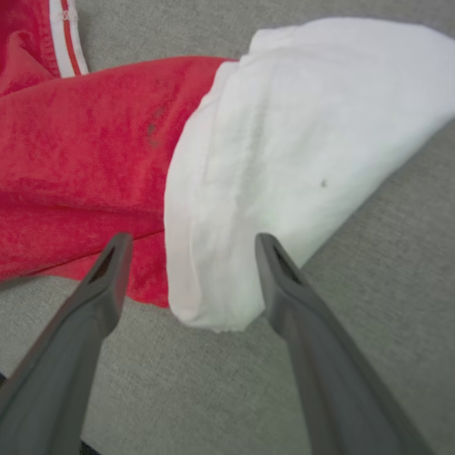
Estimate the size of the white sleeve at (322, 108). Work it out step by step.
Physical span ≈ 12.4 cm
Endpoints: (167, 262), (408, 24)
Span in pixels = √((408 - 167)² + (262 - 24)²) = 339 px
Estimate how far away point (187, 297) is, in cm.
11.4
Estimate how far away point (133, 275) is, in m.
0.151
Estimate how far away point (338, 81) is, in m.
0.100
